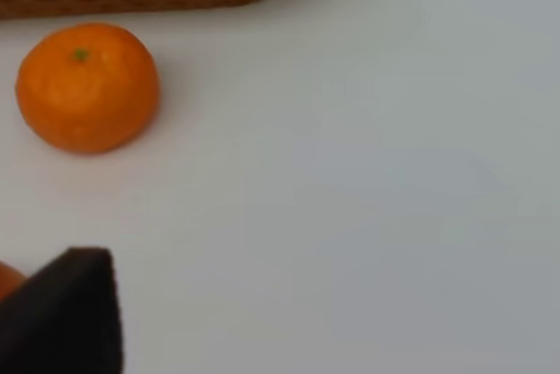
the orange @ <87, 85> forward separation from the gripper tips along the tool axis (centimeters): 29.7
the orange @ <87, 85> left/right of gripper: left
